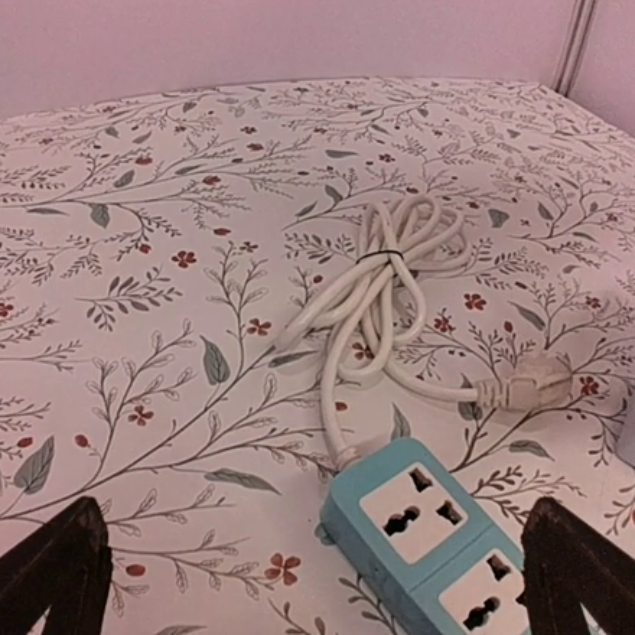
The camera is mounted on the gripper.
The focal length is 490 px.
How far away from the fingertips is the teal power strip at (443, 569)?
3.9 in

